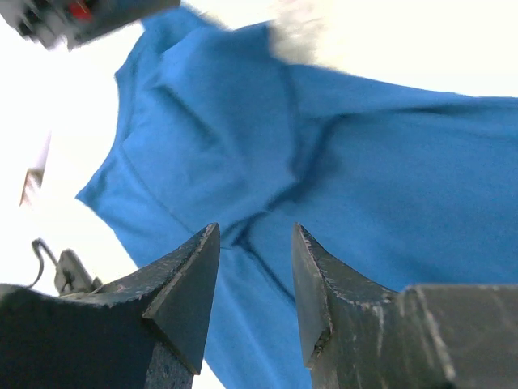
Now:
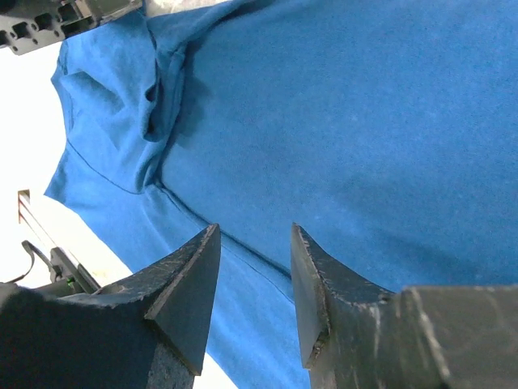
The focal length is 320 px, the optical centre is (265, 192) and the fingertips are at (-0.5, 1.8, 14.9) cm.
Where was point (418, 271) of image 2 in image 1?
out of view
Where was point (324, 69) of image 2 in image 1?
out of view
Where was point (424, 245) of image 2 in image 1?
out of view
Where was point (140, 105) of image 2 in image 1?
[250, 159]
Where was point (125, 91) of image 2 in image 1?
[230, 134]
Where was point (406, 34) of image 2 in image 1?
out of view
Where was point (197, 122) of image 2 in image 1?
[318, 196]
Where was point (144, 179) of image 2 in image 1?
[229, 237]
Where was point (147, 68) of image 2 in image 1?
[275, 123]
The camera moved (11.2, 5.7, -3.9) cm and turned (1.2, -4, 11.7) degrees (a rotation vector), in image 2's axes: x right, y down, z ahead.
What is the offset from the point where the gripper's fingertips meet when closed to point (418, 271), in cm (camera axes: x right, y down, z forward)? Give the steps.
Same point in image 1: out of view, so can't triangulate
Depth by eye ~ 16.5 cm
Right of the camera = (x - centre x) * depth / focal length = (418 - 265) * 16.5 / 320 = 7.9 cm
Down from the camera = (y - centre y) * depth / focal length = (271 - 192) * 16.5 / 320 = 4.1 cm
Offset = (right, down, depth) - fingertips = (7.9, 4.1, 16.5) - (-0.5, 1.8, 14.9) = (8.4, 2.3, 1.6) cm
Between the fingers? no
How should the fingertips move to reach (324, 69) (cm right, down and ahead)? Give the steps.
Same point in image 1: out of view, so can't triangulate
Depth by eye ~ 18.6 cm
Right of the camera = (x - centre x) * depth / focal length = (324 - 265) * 18.6 / 320 = 3.4 cm
Down from the camera = (y - centre y) * depth / focal length = (69 - 192) * 18.6 / 320 = -7.1 cm
Offset = (right, down, depth) - fingertips = (3.4, -7.1, 18.6) - (-0.5, 1.8, 14.9) = (3.9, -8.9, 3.7) cm
Between the fingers? no
